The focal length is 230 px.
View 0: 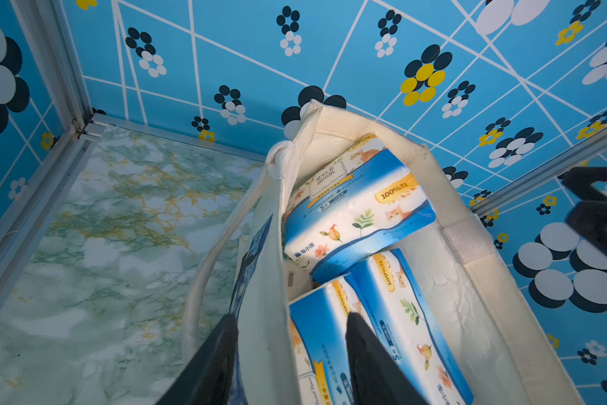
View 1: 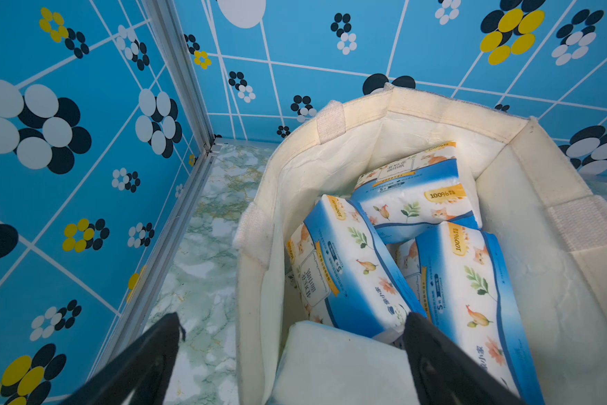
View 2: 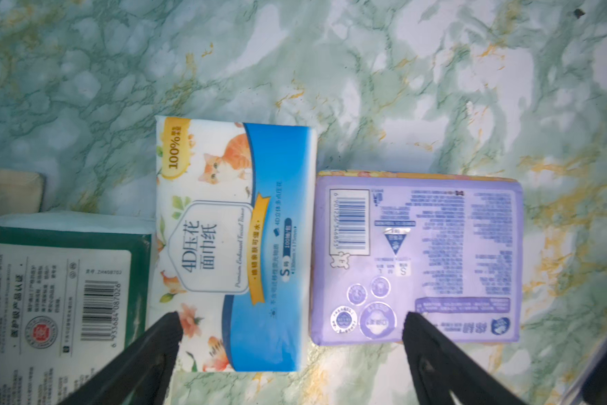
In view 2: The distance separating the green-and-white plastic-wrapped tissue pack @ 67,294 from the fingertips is 130 millimeters.
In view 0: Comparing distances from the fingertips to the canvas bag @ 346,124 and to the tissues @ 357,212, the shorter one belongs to the tissues.
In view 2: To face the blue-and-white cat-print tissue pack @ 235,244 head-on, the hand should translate 30 millimeters left and 4 millimeters up.
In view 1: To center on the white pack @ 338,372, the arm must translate right.
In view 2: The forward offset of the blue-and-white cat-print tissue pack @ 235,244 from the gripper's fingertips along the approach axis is 44 millimeters.
